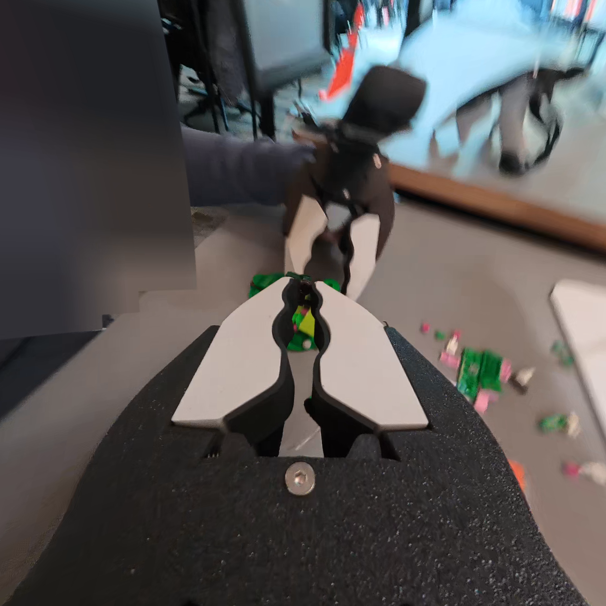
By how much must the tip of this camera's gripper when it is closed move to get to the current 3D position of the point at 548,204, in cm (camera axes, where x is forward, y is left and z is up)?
(19.5, -32.6, 12.1)

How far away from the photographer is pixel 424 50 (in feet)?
3.19

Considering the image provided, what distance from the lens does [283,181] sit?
290mm

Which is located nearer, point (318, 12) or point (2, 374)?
point (2, 374)

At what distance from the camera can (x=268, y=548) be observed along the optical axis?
0.135ft

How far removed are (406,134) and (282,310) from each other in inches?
19.52

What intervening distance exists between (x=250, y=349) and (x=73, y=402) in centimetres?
20.1

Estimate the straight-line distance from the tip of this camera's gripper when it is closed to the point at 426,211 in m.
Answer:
0.34

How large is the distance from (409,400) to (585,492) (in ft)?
0.79

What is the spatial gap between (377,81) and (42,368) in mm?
317

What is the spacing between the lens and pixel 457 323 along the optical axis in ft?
0.89

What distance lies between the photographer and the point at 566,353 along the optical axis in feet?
0.84

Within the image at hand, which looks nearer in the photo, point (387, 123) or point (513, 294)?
point (387, 123)

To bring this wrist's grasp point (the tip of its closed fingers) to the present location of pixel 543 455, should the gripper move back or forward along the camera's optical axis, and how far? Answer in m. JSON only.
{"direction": "forward", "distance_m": 0.056}

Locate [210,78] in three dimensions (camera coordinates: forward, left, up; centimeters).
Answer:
(171.4, 62.0, 151.6)

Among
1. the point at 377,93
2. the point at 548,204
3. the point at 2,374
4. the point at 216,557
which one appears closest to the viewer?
the point at 216,557

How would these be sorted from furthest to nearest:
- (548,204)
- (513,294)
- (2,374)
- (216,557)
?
1. (548,204)
2. (513,294)
3. (2,374)
4. (216,557)

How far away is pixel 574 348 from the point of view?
25.7 centimetres

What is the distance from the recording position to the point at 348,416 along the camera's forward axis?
0.215ft

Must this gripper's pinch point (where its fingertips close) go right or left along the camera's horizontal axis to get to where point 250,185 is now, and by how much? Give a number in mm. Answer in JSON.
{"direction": "left", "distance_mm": 64}

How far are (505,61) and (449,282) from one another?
129.4 cm

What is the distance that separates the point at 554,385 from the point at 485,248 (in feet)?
0.63

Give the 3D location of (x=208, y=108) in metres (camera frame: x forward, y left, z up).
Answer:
(2.297, 0.857, 1.758)

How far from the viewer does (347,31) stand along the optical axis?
3302 mm

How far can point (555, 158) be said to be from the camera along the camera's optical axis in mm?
440

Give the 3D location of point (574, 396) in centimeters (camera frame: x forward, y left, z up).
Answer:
(23.1, -24.7, -8.5)

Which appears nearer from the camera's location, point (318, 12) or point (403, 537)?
point (403, 537)
